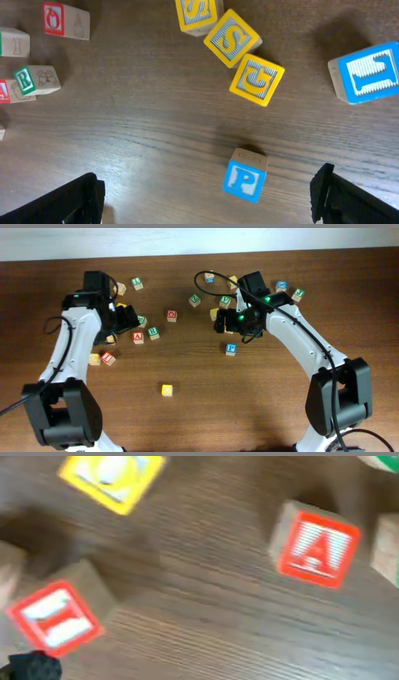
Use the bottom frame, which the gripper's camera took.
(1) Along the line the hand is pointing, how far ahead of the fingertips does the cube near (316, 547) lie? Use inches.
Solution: I'd say 3.5 in.
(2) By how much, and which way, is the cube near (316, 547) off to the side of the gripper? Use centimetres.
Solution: I'd say 2.6 cm to the right.
